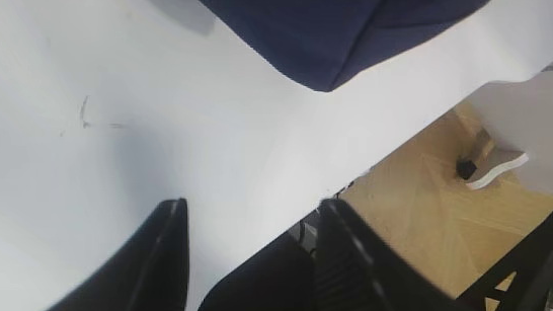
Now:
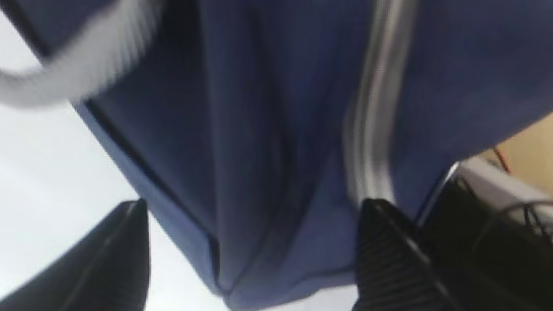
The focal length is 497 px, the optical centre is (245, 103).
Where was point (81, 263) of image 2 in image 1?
on the gripper
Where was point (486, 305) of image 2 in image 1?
on the gripper
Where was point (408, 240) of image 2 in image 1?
on the gripper
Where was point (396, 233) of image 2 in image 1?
on the gripper
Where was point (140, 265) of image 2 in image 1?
on the gripper
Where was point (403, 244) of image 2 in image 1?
on the gripper
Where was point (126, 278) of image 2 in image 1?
on the gripper
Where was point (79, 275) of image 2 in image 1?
on the gripper
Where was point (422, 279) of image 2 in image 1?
on the gripper
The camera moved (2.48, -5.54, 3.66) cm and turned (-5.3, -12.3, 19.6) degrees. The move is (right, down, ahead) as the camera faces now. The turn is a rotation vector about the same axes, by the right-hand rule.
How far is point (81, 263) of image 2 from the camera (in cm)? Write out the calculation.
Same point in image 1: it moves with the camera, so can't triangulate
Estimated depth: about 8.7 cm
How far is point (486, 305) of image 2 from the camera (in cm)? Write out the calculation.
Same point in image 1: it moves with the camera, so can't triangulate
Estimated depth: about 7.5 cm
